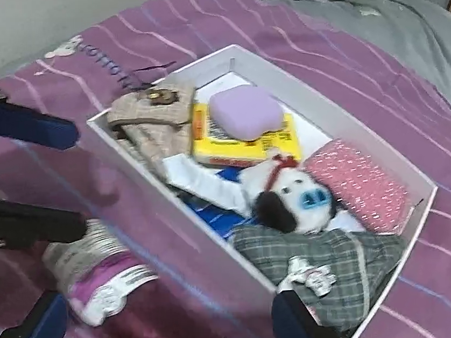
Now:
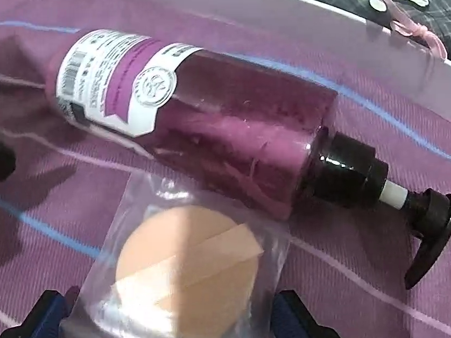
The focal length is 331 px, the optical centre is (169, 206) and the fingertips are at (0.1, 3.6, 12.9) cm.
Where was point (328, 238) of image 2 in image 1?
out of view
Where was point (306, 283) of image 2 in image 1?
out of view
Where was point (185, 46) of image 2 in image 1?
[140, 275]
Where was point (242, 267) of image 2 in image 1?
out of view
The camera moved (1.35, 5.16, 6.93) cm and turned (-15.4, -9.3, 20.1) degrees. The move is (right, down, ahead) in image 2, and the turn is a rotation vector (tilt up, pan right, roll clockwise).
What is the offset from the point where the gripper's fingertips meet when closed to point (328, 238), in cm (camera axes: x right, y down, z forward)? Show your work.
In image 1: out of view, so can't triangulate
Depth ≈ 11.6 cm
Right of the camera ≈ 6.1 cm
Down from the camera ≈ 1.2 cm
From the fingertips = (right, down, depth) - fingertips = (6.1, 1.2, 11.6) - (0.1, 3.6, 12.9) = (6.0, -2.4, -1.3) cm
Between the fingers? no
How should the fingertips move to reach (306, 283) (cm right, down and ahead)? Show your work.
In image 1: out of view, so can't triangulate
Depth ≈ 11.3 cm
Right of the camera ≈ 5.1 cm
Down from the camera ≈ 2.9 cm
From the fingertips = (right, down, depth) - fingertips = (5.1, 2.9, 11.3) - (0.1, 3.6, 12.9) = (5.0, -0.7, -1.6) cm
Between the fingers? maybe
